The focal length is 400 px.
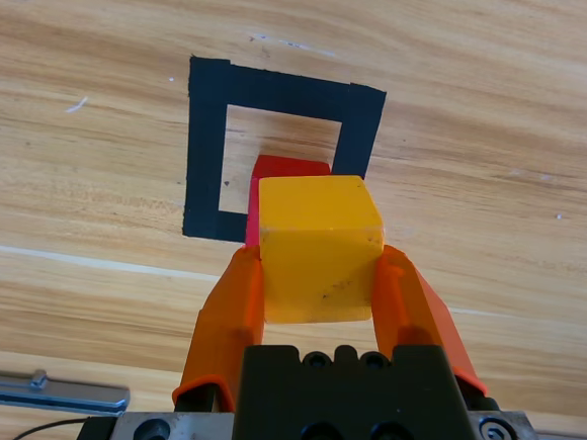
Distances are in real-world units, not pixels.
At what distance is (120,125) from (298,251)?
0.14 meters

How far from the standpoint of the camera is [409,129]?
0.720 ft

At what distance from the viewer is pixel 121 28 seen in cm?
19.9

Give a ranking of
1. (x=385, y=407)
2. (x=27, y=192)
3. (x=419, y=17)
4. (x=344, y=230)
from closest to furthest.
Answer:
(x=385, y=407), (x=344, y=230), (x=419, y=17), (x=27, y=192)

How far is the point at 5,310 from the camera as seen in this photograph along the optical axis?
10.71 inches

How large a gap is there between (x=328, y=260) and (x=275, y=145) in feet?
0.36

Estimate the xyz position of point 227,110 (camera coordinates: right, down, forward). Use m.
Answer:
(-0.035, -0.058, 0.216)

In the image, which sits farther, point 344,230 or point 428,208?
point 428,208

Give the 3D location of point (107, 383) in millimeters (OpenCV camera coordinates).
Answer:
(-144, 127, 301)

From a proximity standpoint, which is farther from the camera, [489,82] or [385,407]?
[489,82]

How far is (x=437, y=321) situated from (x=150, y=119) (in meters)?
0.18

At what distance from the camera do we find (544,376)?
0.30m

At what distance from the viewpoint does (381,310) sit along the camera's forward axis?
0.12 metres

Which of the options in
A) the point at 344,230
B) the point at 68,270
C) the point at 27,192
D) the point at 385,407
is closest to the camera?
the point at 385,407

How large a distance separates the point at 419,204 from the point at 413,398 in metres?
0.18

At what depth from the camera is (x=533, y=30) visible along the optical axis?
19.8 cm

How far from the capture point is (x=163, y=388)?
0.30 m

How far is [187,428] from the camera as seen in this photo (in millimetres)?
77

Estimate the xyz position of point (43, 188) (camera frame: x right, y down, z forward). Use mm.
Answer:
(-147, -18, 235)

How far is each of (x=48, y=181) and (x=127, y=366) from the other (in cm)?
14.7

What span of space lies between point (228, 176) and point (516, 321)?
224 mm

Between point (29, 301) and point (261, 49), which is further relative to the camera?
point (29, 301)

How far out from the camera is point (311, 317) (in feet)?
0.47
